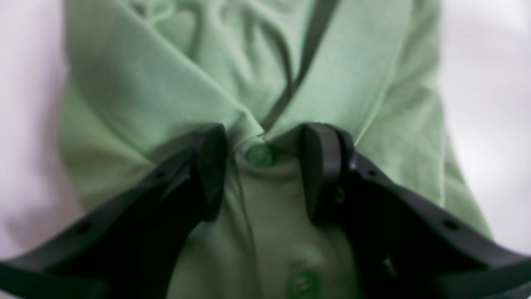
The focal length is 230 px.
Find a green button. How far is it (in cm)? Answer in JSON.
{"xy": [260, 153], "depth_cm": 11.1}
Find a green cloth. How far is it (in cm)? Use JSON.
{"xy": [259, 65], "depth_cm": 11.6}
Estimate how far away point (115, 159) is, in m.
0.110
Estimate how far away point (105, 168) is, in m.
0.110
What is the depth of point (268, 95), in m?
0.115
